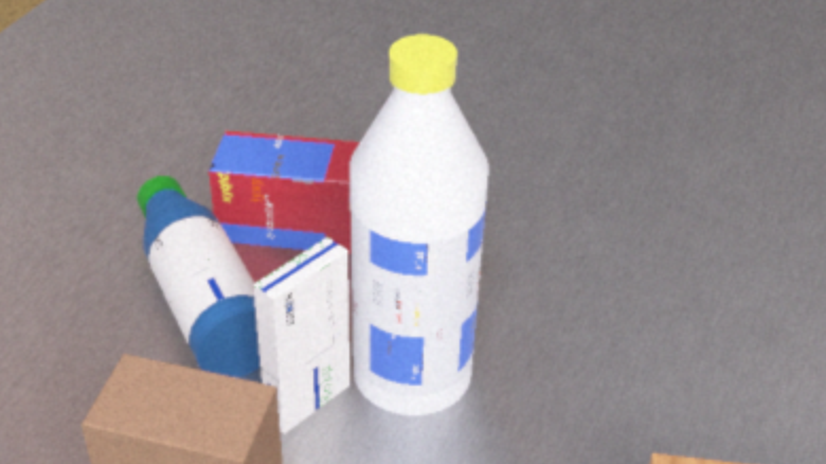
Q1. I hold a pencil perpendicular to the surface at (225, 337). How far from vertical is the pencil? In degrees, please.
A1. 90°

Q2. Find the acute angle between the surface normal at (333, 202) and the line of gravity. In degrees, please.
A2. 90°

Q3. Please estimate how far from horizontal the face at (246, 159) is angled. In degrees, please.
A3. 0°

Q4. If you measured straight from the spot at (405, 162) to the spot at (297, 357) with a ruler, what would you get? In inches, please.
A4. 5.0 in

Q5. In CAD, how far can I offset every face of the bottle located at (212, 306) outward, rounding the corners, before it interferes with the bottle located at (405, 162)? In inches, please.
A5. 1.6 in

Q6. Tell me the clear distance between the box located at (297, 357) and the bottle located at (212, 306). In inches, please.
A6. 1.0 in

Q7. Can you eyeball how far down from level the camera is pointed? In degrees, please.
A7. 40°

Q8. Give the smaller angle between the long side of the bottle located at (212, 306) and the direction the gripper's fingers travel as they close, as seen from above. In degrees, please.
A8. 66°

